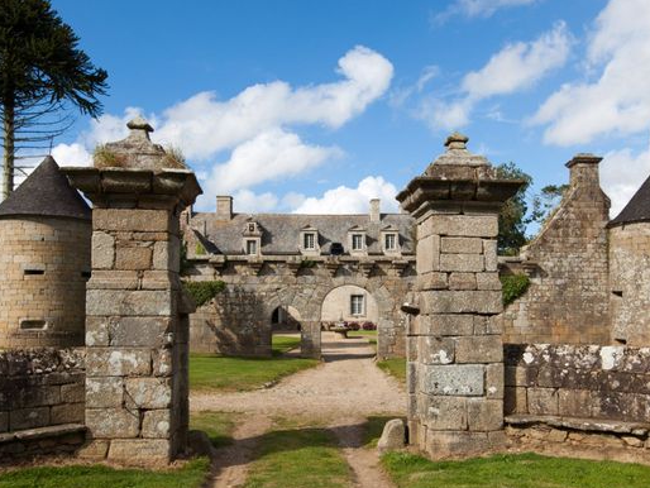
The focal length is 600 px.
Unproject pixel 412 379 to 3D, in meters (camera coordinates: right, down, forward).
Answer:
(1.05, 1.62, 7.15)

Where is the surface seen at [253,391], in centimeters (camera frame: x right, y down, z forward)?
(-161, 332, 1345)

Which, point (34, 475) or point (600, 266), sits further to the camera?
point (600, 266)

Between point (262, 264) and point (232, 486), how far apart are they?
51.4 ft

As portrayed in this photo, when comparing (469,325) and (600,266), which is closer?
(469,325)

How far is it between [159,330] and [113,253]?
94 centimetres

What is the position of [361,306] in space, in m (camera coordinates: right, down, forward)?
(2.83, 4.93, 47.20)

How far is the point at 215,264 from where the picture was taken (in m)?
21.5

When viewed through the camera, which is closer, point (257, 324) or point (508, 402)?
point (508, 402)

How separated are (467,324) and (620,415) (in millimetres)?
1792

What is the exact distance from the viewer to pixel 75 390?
20.7 feet

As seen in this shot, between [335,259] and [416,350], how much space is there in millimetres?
14320

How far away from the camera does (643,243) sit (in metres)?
19.0

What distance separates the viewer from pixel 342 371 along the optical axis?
18.4 meters

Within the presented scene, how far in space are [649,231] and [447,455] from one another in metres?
15.5

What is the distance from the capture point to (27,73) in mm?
26459

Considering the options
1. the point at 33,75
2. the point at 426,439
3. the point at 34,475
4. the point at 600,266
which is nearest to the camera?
the point at 34,475

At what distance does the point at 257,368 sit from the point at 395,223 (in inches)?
1035

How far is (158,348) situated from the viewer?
20.2 feet

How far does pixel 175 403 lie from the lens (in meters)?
6.35

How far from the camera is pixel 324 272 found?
70.6 ft

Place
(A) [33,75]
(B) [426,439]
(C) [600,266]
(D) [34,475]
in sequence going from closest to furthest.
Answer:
(D) [34,475], (B) [426,439], (C) [600,266], (A) [33,75]

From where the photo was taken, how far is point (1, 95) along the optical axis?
26684mm
